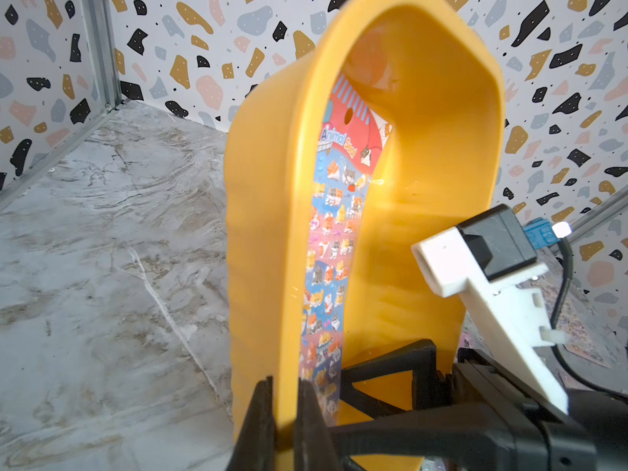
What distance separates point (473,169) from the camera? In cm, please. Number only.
18.1
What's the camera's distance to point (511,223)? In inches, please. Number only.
5.7
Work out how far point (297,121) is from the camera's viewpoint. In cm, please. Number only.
6.5
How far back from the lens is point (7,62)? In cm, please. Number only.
32.8
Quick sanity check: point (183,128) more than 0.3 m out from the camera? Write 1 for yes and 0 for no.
1
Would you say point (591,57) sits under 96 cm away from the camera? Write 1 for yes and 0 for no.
1
